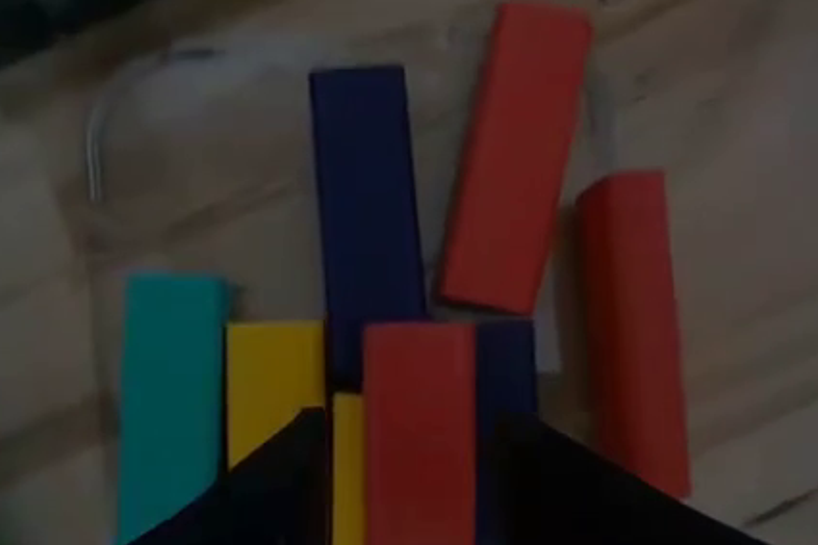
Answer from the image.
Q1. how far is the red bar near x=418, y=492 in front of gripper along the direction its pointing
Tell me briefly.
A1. 2.1 cm or so.

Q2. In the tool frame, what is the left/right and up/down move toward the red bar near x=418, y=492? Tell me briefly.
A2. Correction is 0.3 cm to the right and 2.5 cm down.

